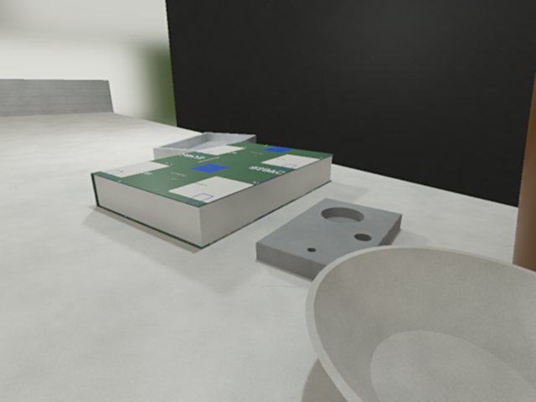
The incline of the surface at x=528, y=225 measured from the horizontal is 82°.
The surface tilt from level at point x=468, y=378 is 0°.
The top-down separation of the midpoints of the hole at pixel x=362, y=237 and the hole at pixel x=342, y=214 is 0.042 m.
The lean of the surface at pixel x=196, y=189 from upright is 90°.
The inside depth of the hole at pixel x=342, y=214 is 0.009 m.
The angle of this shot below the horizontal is 20°.
